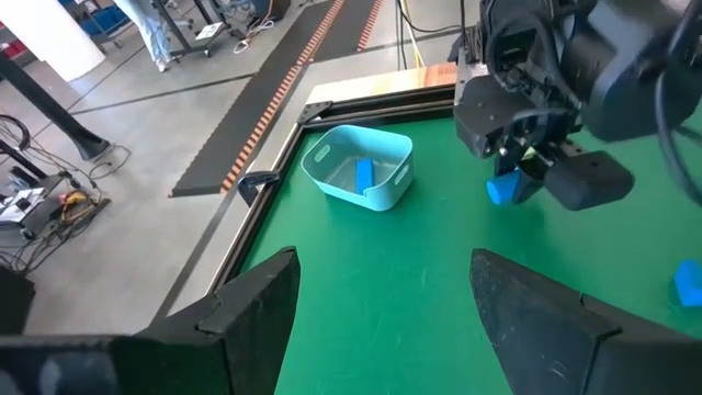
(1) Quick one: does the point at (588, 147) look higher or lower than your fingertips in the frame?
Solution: higher
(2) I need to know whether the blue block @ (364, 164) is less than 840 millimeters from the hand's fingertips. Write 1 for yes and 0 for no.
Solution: 1
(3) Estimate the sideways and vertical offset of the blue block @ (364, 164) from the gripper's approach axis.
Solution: 4 millimeters right; 77 millimeters down
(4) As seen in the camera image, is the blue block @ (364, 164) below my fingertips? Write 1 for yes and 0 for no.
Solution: 0
